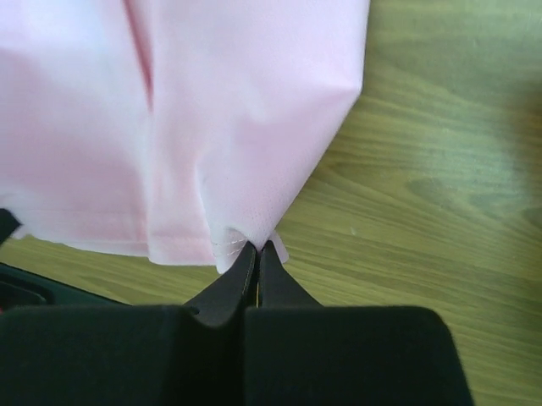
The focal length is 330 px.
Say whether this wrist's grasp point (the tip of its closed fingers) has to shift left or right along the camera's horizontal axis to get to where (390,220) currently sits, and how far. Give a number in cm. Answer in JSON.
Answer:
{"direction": "right", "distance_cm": 7.9}

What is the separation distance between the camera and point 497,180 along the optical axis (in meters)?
0.18

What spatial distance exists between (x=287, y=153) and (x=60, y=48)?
0.514 feet

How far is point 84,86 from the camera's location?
8.45 inches

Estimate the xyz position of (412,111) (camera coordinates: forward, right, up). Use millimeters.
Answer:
(173, 73, 49)

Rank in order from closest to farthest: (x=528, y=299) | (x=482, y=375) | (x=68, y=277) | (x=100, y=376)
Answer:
1. (x=100, y=376)
2. (x=528, y=299)
3. (x=482, y=375)
4. (x=68, y=277)

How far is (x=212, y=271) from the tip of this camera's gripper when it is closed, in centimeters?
12.9

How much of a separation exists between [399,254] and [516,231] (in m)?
0.07

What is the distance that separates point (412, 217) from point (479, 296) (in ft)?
0.24

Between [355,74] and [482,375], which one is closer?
[355,74]

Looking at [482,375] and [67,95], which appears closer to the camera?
[67,95]

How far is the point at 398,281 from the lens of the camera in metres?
0.23

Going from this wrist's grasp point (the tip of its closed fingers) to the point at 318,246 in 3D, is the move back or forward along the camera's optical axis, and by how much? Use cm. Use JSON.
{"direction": "forward", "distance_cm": 8.0}

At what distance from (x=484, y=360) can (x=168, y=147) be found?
27.3cm

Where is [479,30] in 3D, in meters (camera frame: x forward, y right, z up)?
(0.150, 0.094, 0.080)

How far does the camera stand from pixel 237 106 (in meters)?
0.20

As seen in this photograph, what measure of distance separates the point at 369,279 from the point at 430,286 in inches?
1.57

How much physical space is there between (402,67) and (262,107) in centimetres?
7.8

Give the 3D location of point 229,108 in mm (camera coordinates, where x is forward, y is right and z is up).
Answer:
(199, -27, 58)

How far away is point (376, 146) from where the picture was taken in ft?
0.61

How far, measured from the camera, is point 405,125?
0.583 ft

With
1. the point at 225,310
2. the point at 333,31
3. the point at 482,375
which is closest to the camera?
the point at 225,310

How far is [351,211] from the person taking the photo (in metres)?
0.21

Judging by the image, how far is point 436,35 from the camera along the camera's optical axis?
0.508ft

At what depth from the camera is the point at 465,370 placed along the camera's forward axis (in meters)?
0.25

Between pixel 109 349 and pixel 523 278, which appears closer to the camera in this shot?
pixel 109 349

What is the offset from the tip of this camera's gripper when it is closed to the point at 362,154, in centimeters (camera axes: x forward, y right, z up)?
(4.2, 5.7, 4.9)
